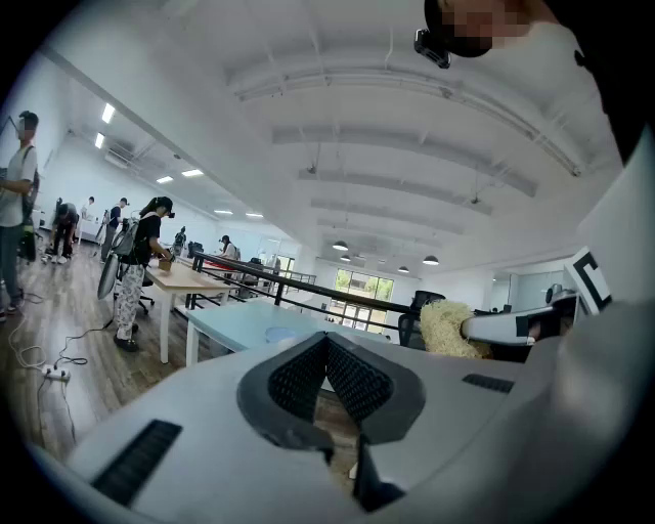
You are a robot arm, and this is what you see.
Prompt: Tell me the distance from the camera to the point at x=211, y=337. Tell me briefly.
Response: Roughly 0.60 m.

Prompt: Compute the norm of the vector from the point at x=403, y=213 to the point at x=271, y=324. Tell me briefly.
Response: Roughly 5.12 m in a straight line.

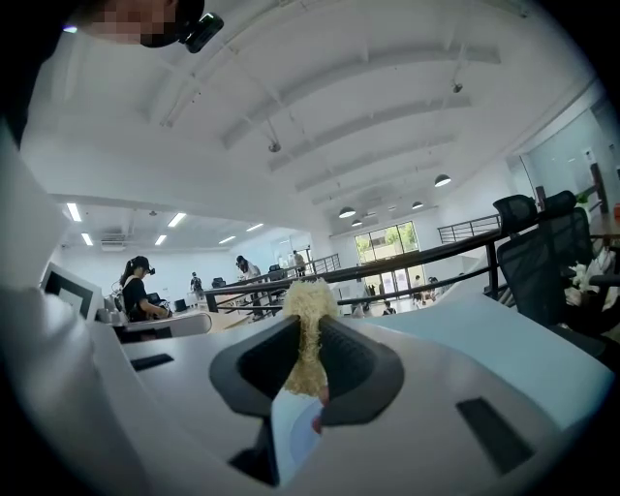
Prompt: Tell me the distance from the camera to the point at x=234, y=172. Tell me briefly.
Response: Roughly 2.65 m.

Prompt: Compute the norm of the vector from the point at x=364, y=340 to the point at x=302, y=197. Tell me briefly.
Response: Roughly 5.71 m in a straight line.

